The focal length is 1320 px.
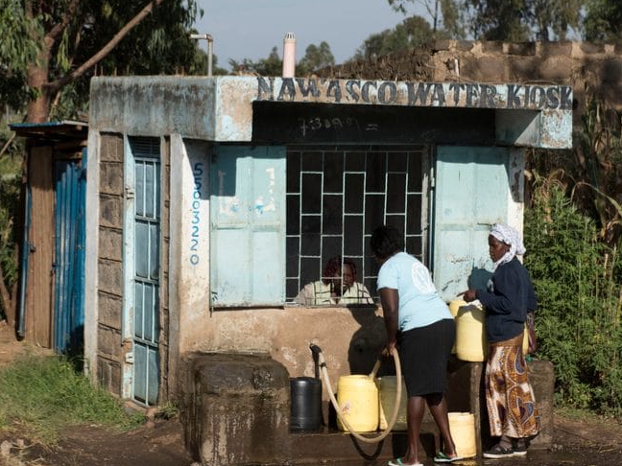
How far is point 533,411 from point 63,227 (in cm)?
501

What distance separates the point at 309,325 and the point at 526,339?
1631 millimetres

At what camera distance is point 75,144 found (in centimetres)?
1161

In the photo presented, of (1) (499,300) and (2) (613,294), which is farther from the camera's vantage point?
(2) (613,294)

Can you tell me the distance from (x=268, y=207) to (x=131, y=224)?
1218 millimetres

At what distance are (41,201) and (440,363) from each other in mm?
5481

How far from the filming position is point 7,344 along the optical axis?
13146 millimetres

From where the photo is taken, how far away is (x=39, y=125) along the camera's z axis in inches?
454

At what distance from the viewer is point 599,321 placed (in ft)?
34.1

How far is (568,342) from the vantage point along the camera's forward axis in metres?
10.4

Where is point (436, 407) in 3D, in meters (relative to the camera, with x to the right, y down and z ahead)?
(0.83, 1.15, 8.72)

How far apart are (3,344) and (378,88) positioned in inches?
227

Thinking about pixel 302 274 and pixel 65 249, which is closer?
pixel 302 274

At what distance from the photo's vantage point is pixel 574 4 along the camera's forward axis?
155ft

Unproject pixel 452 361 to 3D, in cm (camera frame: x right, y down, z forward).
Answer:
(103, 93, 961)

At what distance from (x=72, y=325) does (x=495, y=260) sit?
4552mm

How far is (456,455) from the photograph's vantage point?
887 cm

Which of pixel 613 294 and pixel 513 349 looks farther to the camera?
pixel 613 294

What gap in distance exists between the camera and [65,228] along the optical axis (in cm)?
1202

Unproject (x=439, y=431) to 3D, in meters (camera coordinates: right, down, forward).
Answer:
(0.87, 1.35, 8.93)

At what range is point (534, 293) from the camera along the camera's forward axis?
8.90 metres
